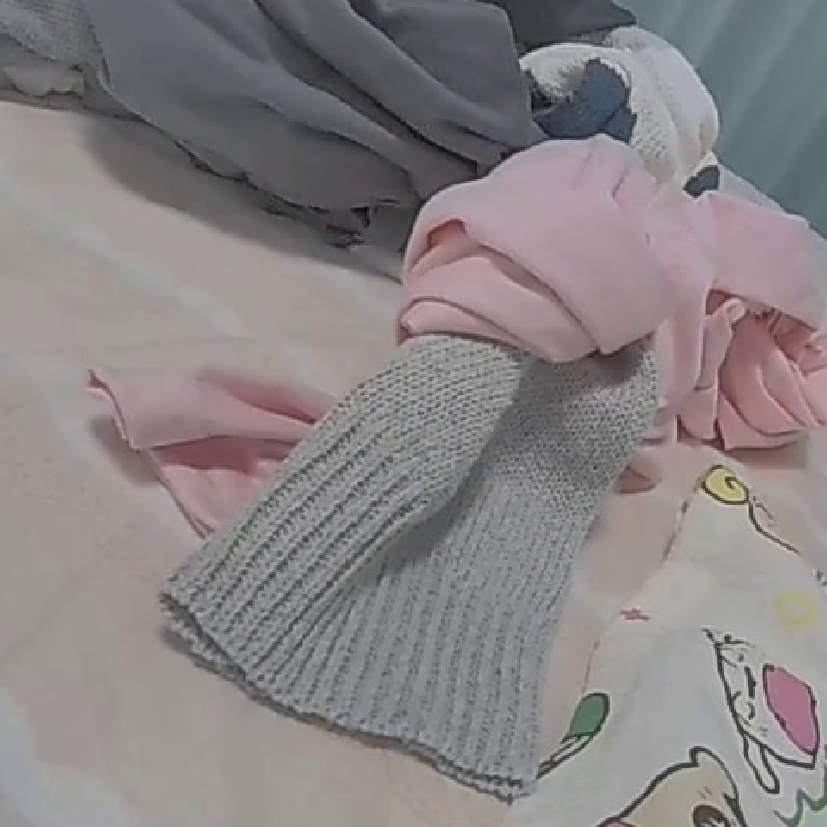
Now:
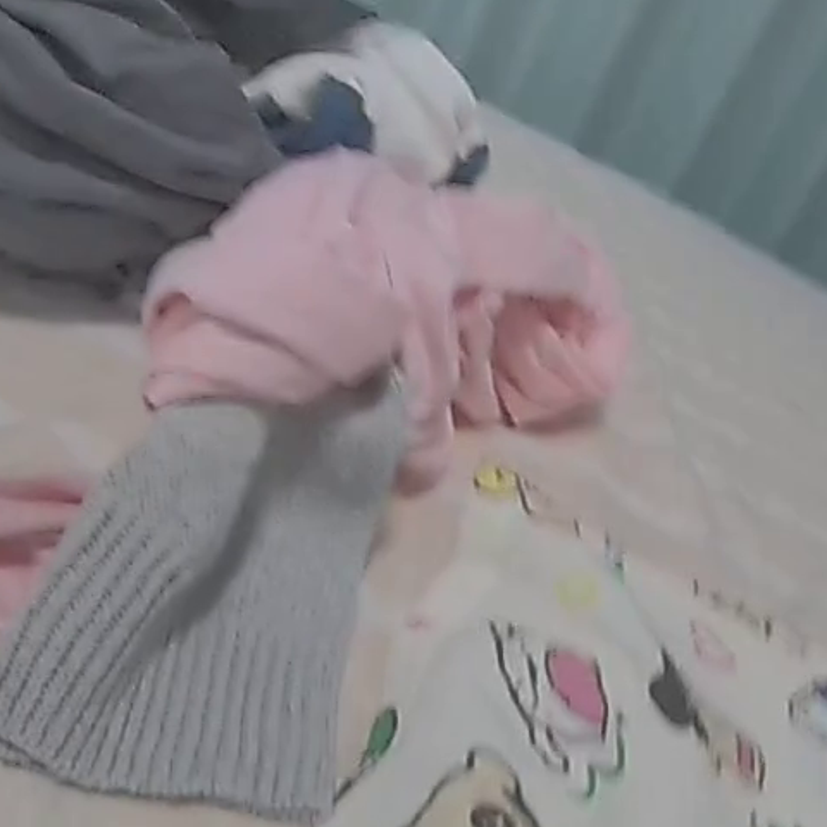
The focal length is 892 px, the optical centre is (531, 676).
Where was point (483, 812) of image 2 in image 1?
[704, 814]
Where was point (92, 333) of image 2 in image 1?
[325, 271]
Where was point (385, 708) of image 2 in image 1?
[593, 694]
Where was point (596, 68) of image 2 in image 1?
[809, 129]
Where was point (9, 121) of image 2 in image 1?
[285, 40]
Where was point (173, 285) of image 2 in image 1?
[449, 215]
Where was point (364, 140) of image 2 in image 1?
[623, 131]
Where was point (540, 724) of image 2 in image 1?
[754, 739]
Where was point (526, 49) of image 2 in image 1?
[742, 100]
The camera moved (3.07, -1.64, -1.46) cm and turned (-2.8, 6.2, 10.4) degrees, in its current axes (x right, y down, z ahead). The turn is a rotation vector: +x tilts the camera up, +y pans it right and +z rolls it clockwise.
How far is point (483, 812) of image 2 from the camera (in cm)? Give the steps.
Same point in image 1: (704, 814)
Lens distortion: small
With the camera's turn undone = (704, 814) rotated by (2.8, -6.2, -10.4) degrees = (623, 744)
Shift in x = 623 - 483 = 140 px
Pixels from centre = 623 - 531 = 92 px
Depth = (focal length × move right - pixels from centre × move ahead) / shift = (892 × 3.07 - 92 × (-1.46)) / 140 = (2738.44 - (-134.32)) / 140 = 2872.76 / 140 = 20.5 cm
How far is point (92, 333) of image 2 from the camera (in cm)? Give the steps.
Same point in image 1: (325, 271)
Lens distortion: too large to triangulate
Estimated depth ≈ 31.9 cm
